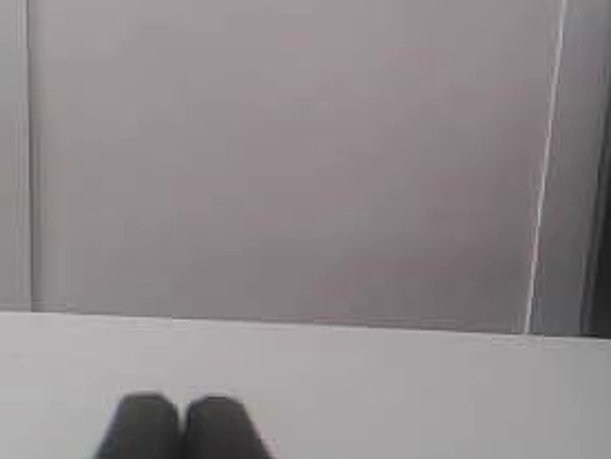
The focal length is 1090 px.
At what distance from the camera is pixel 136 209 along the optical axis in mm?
1101

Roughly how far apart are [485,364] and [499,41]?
1.403 feet

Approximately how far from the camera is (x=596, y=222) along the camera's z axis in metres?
1.16

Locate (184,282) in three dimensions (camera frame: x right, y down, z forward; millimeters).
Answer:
(-125, 56, 1131)

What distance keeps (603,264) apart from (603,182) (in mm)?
83

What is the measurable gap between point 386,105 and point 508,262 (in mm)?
219

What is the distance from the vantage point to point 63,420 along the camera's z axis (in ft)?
2.07

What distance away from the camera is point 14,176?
108.2 cm

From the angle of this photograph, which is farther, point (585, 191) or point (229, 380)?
point (585, 191)

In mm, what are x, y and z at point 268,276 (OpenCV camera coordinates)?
(-38, 48, 1142)

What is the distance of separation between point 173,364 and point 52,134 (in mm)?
430

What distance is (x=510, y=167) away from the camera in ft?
3.75

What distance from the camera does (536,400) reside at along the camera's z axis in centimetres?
73.8

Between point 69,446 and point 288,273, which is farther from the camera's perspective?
point 288,273

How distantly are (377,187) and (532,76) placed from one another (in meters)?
0.18

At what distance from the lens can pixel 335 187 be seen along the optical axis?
112.3cm

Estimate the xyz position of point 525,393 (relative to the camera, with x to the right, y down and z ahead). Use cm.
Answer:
(14.1, 10.6, 74.3)

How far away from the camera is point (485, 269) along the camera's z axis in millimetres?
1181

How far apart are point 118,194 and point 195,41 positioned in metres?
0.17

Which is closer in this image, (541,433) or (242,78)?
(541,433)

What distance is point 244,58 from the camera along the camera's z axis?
3.510ft
